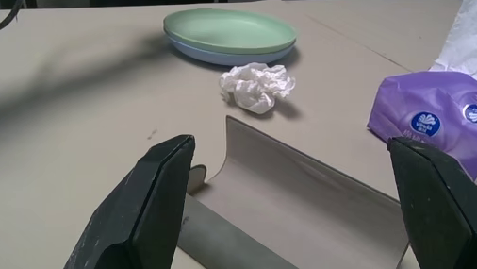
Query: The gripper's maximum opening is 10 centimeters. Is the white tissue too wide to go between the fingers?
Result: nope
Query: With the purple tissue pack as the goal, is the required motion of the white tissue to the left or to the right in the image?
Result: right
